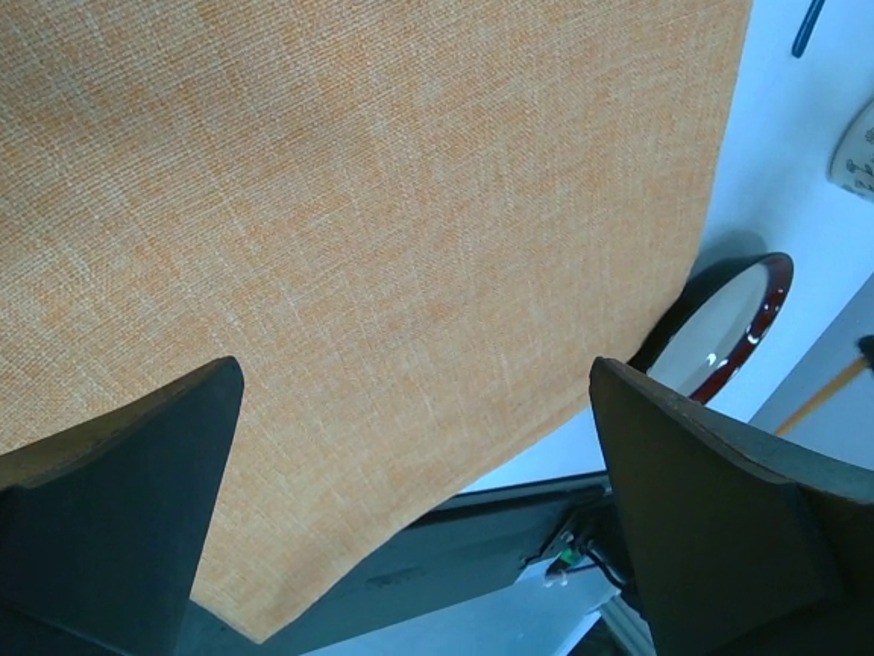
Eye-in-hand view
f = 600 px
Operator: Exercise: find the lateral displacement from the fingertips to the cloth at [393, 169]. Report lengths in mm. Answer in JSON. Count right as positive.
Robot: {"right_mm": -9}
Operator: If we only count the gripper's forward direction, how far is the cloth at [393, 169] from the fingertips? Report lengths in mm. Answer in JSON.
Robot: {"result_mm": 109}
